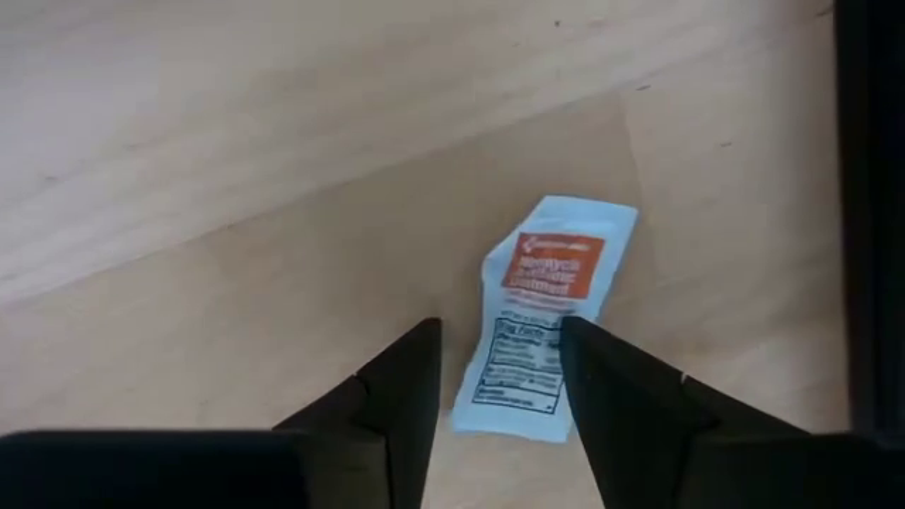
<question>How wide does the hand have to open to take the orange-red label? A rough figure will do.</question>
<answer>About 19 mm, judging by the image.</answer>
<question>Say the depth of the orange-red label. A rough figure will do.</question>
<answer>That's 104 mm.</answer>
